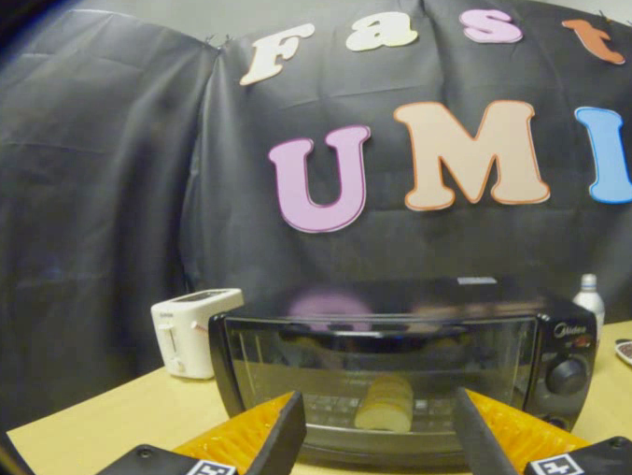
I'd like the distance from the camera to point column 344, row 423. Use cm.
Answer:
~22.7 centimeters
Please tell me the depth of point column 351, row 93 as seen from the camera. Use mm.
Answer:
~773 millimeters
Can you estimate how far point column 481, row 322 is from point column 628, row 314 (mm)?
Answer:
~760 millimeters
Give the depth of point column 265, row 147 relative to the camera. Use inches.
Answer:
~34.8 inches
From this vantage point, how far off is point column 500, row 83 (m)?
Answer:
~0.609 meters
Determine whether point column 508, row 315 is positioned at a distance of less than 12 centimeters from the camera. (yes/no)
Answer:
no
